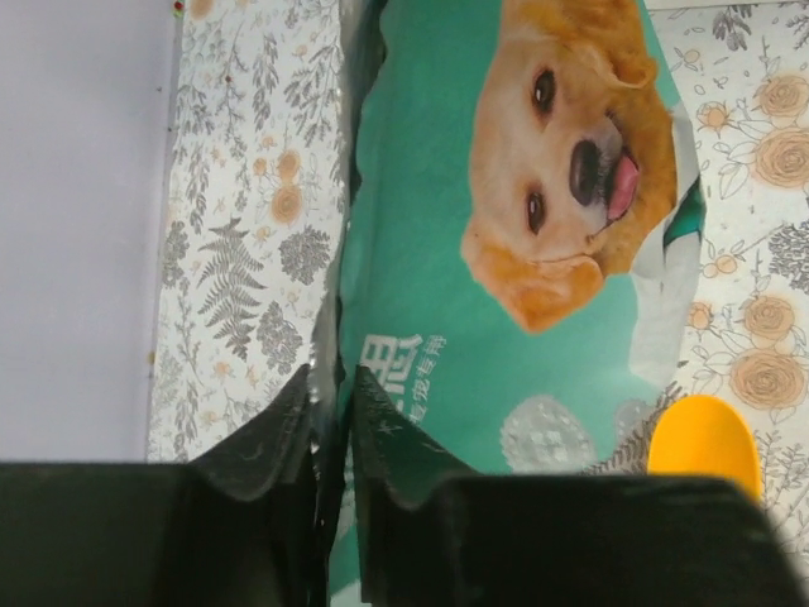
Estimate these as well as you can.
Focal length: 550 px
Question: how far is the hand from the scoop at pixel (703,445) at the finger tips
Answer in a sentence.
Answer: Distance is 30.6 centimeters.

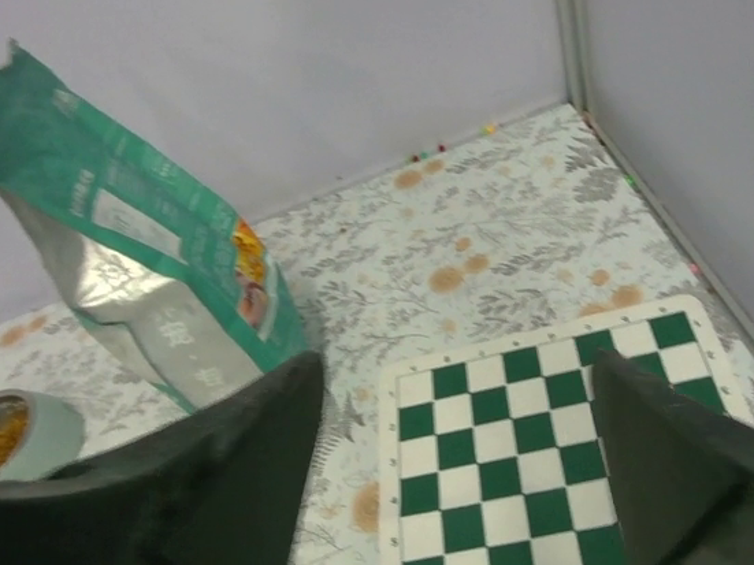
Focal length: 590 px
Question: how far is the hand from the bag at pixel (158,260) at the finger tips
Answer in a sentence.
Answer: Distance is 37.4 centimeters.

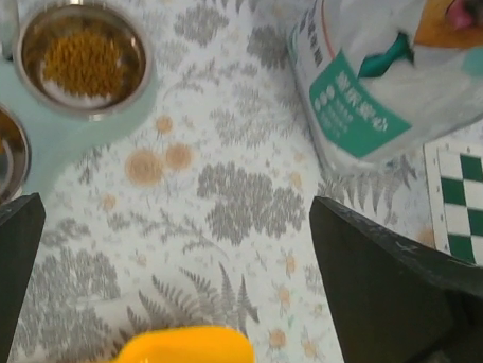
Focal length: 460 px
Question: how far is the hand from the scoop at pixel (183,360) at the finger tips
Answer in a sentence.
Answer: Distance is 31.5 centimeters.

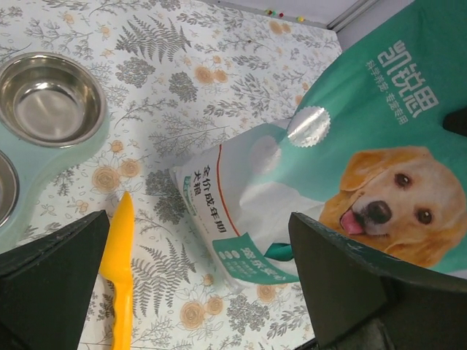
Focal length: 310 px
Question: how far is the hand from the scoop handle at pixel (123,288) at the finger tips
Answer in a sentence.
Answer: Distance is 28.9 centimeters.

